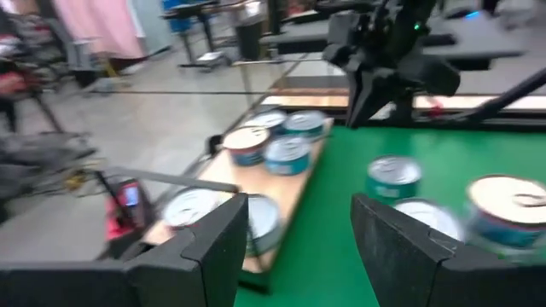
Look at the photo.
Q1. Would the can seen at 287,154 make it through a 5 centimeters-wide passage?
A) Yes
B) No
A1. B

